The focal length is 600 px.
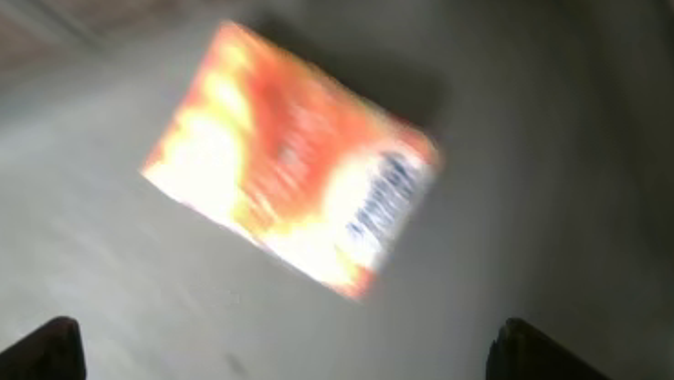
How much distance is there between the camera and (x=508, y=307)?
218mm

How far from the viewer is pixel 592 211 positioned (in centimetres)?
21.9

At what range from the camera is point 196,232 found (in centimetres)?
19.8

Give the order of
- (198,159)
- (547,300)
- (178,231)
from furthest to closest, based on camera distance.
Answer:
(547,300) > (178,231) > (198,159)

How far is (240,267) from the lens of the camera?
0.20 m

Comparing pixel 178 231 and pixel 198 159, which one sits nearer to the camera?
pixel 198 159

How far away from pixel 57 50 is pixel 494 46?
0.477 ft

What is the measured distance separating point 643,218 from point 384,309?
9.7 centimetres

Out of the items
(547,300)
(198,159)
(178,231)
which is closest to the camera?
(198,159)

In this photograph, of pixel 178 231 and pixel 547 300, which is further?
pixel 547 300

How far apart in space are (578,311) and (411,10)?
0.12 m

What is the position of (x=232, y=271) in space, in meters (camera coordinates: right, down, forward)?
(-0.036, 0.027, 0.202)

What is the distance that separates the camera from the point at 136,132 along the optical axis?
0.624 feet

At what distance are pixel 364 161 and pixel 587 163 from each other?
0.279 ft

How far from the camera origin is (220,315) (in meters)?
0.20

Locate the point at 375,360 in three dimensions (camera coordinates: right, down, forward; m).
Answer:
(0.013, 0.059, 0.213)

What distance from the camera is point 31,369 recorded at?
0.08 metres

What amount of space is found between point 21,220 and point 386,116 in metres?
0.12

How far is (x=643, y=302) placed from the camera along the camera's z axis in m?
0.22

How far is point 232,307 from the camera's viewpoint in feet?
0.67

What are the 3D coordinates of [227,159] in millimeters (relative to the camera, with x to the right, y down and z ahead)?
(-33, -9, 175)

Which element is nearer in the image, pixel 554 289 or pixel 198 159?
pixel 198 159

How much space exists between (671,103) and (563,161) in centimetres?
3.9
